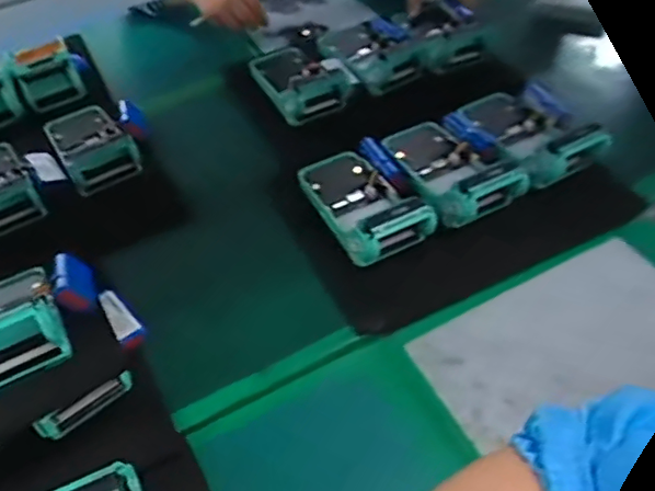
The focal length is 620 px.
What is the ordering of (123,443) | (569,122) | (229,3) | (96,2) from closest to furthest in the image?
(123,443)
(569,122)
(229,3)
(96,2)

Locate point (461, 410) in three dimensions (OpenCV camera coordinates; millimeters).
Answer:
(116, 143, 533)

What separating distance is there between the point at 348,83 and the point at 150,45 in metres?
0.477

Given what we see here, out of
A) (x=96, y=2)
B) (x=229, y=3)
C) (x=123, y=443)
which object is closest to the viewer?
(x=123, y=443)

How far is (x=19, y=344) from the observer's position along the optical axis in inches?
18.25

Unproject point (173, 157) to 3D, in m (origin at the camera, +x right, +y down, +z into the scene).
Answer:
(-0.189, -0.108, 0.754)

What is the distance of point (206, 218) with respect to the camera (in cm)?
71.7

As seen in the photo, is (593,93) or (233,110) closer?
(593,93)

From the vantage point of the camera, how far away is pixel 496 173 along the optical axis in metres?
0.598

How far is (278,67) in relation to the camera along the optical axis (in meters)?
0.853

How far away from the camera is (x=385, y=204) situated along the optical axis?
654mm

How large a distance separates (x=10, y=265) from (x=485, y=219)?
53.6cm

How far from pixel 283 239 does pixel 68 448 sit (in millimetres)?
297

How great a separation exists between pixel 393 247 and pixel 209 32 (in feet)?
1.912

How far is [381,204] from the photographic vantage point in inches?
25.75

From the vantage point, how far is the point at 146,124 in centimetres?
78.9

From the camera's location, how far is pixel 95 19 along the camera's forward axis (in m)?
1.079

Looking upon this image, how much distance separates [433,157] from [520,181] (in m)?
0.117

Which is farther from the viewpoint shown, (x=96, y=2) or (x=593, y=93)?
(x=96, y=2)

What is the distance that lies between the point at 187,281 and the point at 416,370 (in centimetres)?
30.7

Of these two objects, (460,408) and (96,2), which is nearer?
(460,408)

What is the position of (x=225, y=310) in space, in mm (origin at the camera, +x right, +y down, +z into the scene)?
(-123, 78, 738)

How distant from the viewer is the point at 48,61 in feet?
2.858
